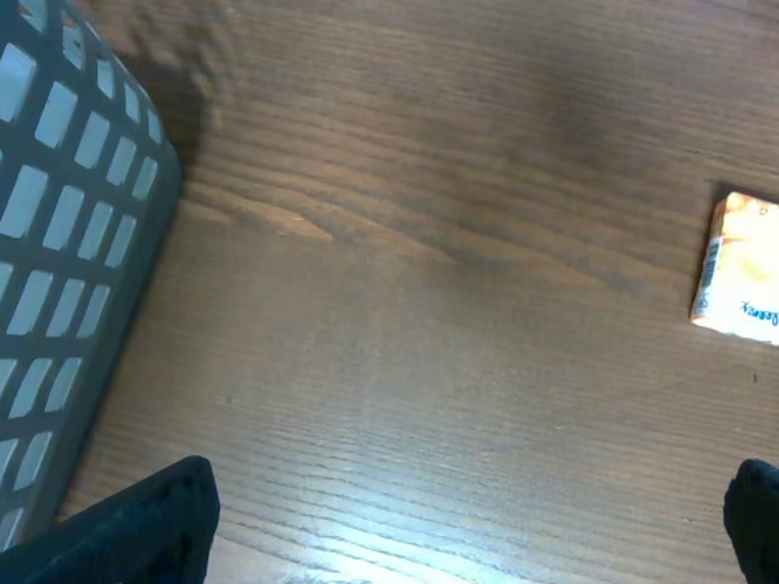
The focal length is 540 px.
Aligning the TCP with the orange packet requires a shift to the right.
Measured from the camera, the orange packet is 291 mm away.
